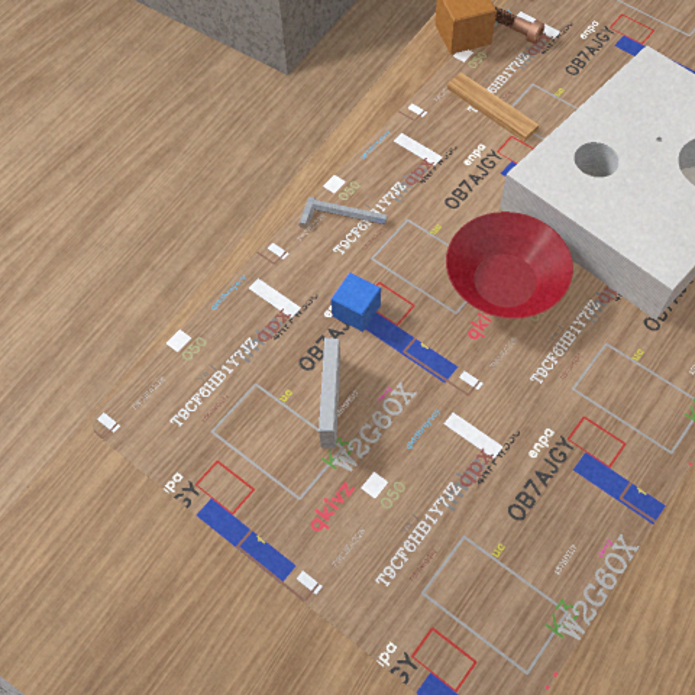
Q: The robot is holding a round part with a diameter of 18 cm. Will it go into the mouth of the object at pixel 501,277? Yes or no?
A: no
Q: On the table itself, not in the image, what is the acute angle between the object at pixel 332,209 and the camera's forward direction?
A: 72 deg
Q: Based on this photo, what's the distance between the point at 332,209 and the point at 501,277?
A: 14 cm
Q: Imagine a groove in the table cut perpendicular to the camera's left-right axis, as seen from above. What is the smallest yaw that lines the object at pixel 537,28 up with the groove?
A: 53 deg
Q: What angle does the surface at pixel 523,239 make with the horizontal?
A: 45 deg
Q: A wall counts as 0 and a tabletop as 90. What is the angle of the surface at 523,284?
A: 90 deg
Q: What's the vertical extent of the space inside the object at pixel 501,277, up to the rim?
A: 2 cm
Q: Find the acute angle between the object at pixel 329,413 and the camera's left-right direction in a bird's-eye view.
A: 87 deg
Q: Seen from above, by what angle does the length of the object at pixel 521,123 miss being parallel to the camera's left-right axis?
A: 44 deg
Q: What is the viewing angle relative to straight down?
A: 28 deg
